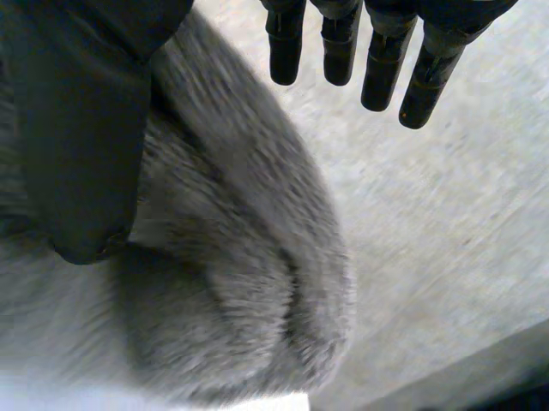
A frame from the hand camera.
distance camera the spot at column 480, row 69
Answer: 20.2 in.
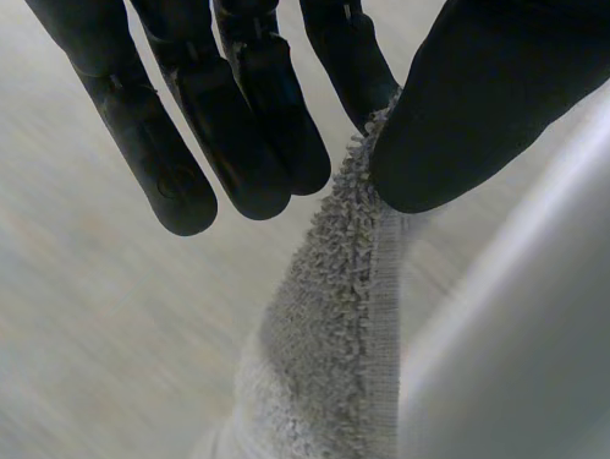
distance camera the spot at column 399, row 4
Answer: 26.8 in.
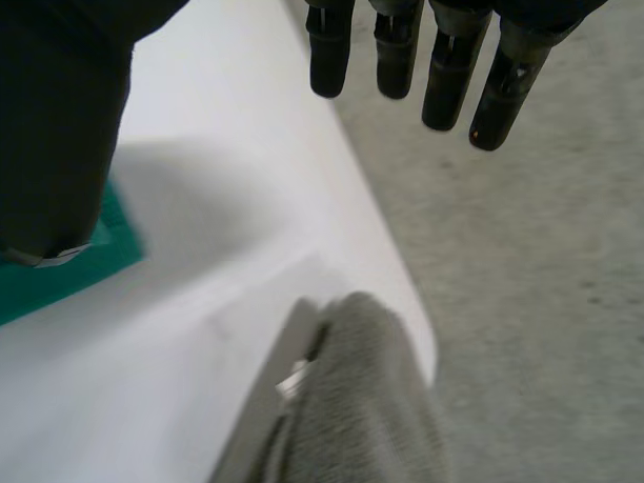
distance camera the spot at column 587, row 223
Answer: 19.8 in.
